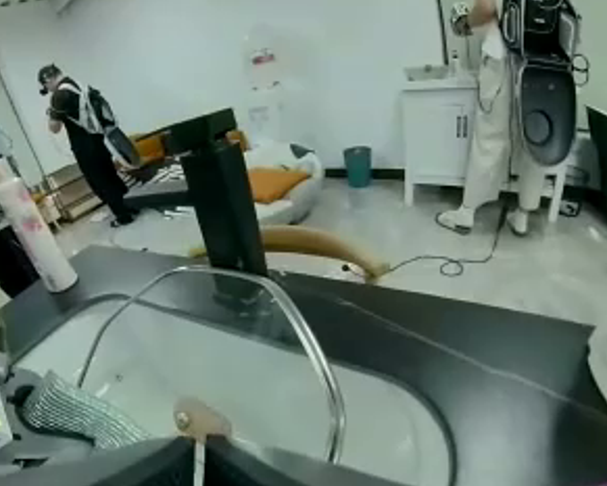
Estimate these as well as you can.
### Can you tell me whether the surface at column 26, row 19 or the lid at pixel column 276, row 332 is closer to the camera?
lid at pixel column 276, row 332

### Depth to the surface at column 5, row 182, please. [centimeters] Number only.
30.0

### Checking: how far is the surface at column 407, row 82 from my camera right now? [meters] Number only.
1.876

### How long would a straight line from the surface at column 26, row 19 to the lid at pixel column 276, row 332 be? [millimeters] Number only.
4993

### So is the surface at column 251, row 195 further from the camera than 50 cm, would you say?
Nope.

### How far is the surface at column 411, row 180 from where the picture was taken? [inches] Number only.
85.9

